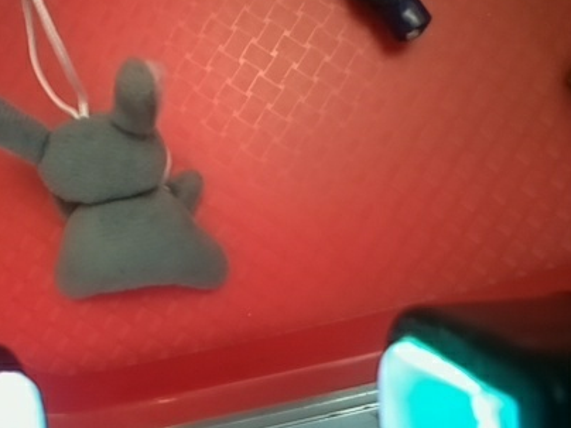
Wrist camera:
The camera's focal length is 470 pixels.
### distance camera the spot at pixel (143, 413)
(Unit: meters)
Its depth is about 0.149 meters.

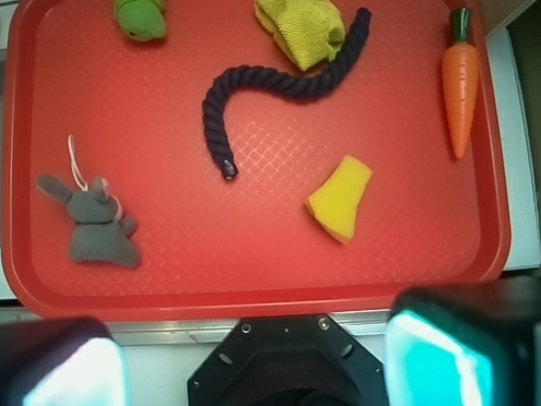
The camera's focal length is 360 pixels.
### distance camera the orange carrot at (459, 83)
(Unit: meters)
Its depth is about 0.303 meters.

